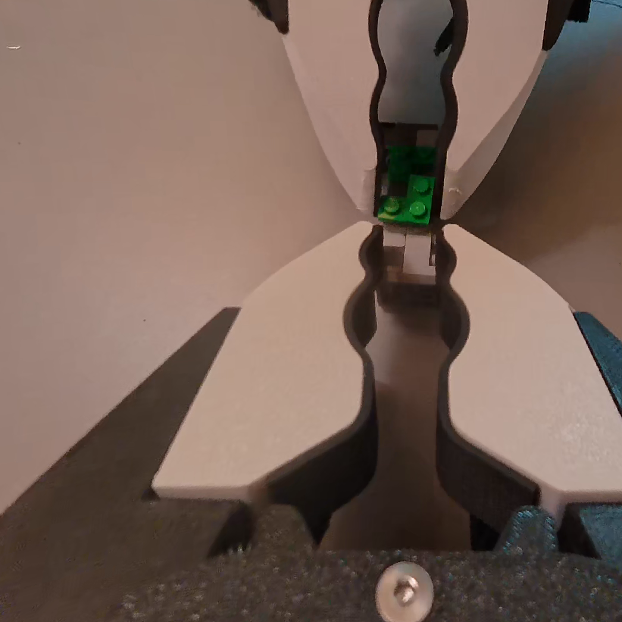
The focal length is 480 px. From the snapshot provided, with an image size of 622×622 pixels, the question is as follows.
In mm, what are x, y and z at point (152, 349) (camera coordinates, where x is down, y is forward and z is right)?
(12, 179, -50)

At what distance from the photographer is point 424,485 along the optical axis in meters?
0.144

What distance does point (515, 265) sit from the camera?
100 millimetres

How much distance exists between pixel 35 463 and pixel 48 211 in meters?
0.095

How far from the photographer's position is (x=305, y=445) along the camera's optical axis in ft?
0.235

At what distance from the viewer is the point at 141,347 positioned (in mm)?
180

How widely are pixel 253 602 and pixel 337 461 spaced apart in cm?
2.1

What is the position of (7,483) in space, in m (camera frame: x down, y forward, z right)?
(0.050, 0.173, -0.087)

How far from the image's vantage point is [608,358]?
0.076 m

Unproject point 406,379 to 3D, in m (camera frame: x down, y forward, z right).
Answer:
(0.022, 0.156, 0.032)

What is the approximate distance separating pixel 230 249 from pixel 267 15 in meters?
0.125

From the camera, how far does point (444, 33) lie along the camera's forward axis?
0.650 feet

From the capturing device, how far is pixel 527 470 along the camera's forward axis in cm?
6.3

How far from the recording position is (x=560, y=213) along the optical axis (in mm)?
163

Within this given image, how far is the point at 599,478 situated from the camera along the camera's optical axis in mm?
60
